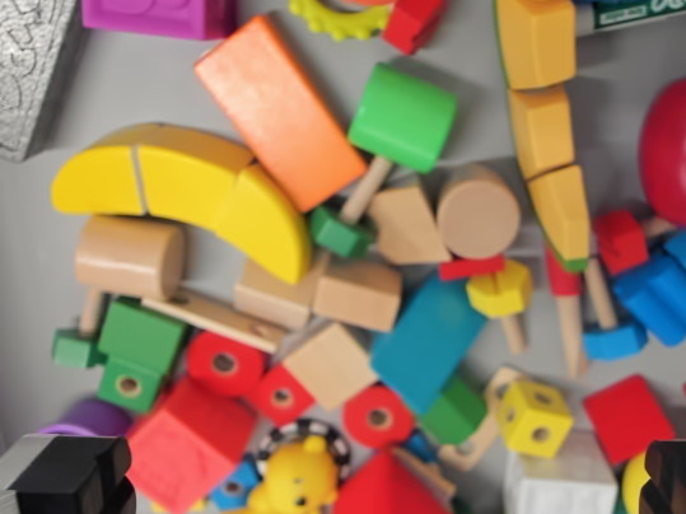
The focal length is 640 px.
1. Asked to hand over the right-hand one of the two as seen in the picture, which would you give, the plain wooden cube at pixel (358,291) or the yellow holed cube at pixel (536,419)? Format: JSON
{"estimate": "the yellow holed cube"}
2. When pixel columns are numbered from the right, which object has the smaller column index, the plain wooden cube at pixel (358,291) or the yellow holed cube at pixel (536,419)? Format: JSON
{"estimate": "the yellow holed cube"}
